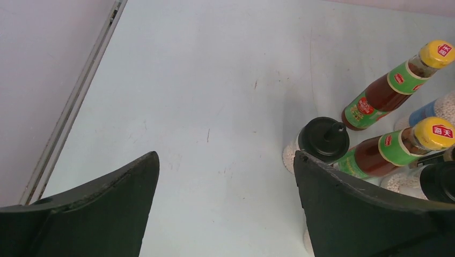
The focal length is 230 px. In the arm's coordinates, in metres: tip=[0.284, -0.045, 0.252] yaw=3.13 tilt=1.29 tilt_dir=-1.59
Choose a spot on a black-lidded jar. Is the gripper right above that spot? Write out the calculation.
Black-lidded jar: pixel (323, 139)
Spot straight below the gripper: (222, 200)
Offset right in the image ≈ 0.128 m
Offset up in the image ≈ 0.062 m
Image right, in the arm's axes = (cos(yaw), sin(yaw)) = (cos(3.13), sin(3.13)) = (-1.000, 0.012)
Image up, in the arm's axes = (-sin(yaw), cos(yaw)) = (-0.012, -1.000)
Move = offset right × image right + offset up × image up = 0.128 × (-1.000, 0.012) + 0.062 × (-0.012, -1.000) = (-0.129, -0.060) m
Goal = tip + move = (0.284, -0.045) + (-0.129, -0.060) = (0.155, -0.105) m
Distance to move = √((-0.129)² + (-0.060)²) = 0.142 m
Lined up (within 0.02 m)? 0.142 ≥ 0.02, so no
